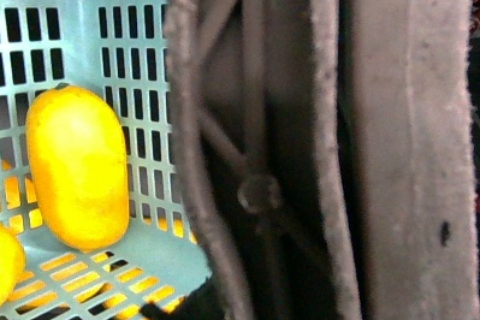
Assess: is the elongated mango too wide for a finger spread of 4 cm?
Yes.

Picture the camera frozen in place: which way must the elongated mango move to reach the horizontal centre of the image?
Right.

